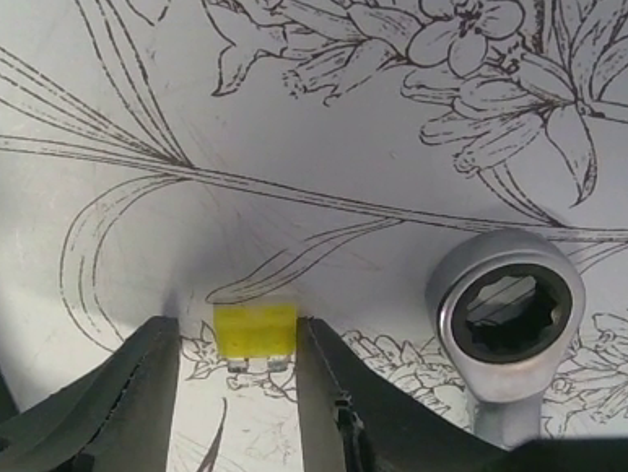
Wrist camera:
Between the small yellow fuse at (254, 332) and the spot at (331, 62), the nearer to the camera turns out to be the spot at (331, 62).
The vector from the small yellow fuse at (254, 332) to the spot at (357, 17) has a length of 0.071 m.
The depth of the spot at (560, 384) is 0.168 m.
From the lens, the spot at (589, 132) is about 0.137 m away.
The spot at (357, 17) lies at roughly 0.121 m from the camera.
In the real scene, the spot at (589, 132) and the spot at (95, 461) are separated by 0.116 m, point to point.
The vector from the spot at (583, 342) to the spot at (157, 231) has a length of 0.106 m.
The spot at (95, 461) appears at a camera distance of 0.064 m.
